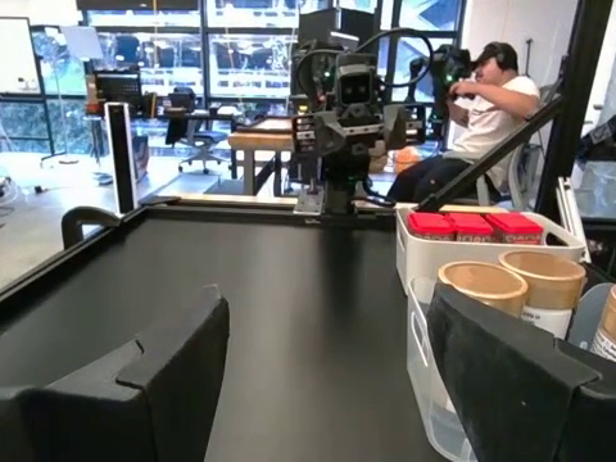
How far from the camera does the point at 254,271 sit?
0.481 metres

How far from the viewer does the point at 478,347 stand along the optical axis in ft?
0.272

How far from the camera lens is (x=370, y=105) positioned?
0.548 metres

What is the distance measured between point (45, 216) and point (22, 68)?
1.449m

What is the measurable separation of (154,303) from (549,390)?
394 millimetres

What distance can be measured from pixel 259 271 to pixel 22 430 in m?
0.449

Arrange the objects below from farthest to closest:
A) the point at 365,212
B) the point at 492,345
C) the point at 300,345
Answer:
1. the point at 365,212
2. the point at 300,345
3. the point at 492,345

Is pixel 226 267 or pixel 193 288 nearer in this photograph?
pixel 193 288

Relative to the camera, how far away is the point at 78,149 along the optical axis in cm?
383.1

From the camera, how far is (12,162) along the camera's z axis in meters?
3.876

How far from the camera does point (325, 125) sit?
54.8cm

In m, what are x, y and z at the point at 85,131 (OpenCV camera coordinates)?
(-2.082, -0.929, 3.779)

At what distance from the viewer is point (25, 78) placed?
3555mm

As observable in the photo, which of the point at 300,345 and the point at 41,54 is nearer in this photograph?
the point at 300,345

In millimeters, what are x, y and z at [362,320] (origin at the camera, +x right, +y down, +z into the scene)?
(51, 84, 395)

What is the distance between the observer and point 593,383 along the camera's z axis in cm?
6.1

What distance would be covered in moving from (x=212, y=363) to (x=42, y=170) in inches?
180.15

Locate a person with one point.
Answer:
(490, 90)
